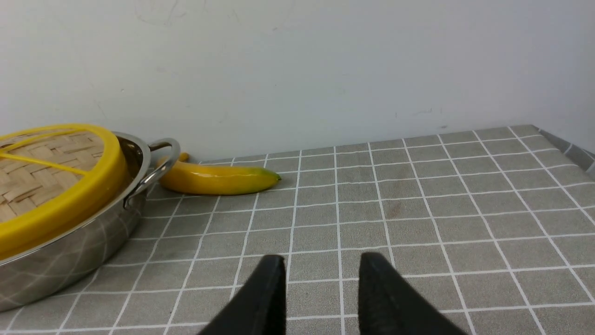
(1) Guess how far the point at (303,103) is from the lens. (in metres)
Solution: I'd say 0.553 metres.
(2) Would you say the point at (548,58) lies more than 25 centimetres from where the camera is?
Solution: yes
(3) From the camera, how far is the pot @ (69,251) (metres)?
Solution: The pot @ (69,251) sits about 0.369 metres away.
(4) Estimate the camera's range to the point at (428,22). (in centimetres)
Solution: Roughly 48.8 centimetres.
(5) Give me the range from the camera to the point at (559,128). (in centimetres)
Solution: 55.8 centimetres, roughly.
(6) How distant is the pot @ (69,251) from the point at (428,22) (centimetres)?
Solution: Best guess: 44.0 centimetres.
